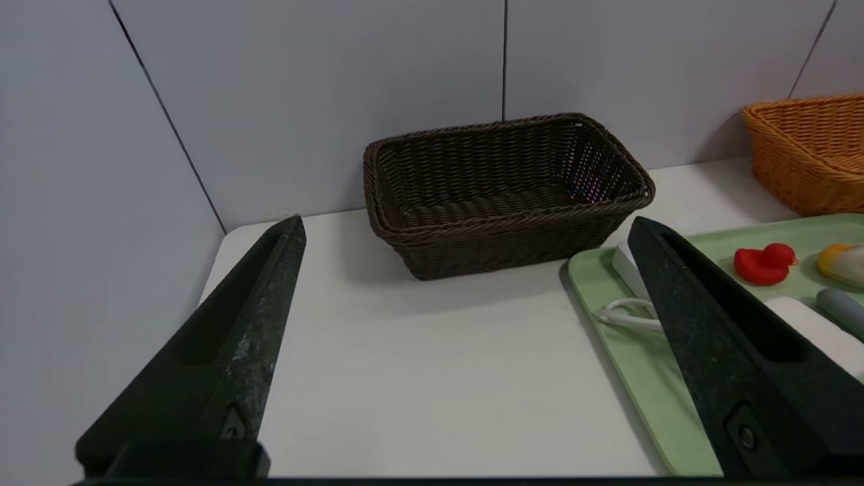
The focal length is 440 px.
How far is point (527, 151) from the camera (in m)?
0.58
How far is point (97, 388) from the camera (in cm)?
35.9
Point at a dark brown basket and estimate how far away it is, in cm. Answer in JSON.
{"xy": [502, 194], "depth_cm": 60.4}
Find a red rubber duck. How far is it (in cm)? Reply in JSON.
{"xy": [763, 265], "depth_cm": 44.9}
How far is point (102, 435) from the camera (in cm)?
6.1
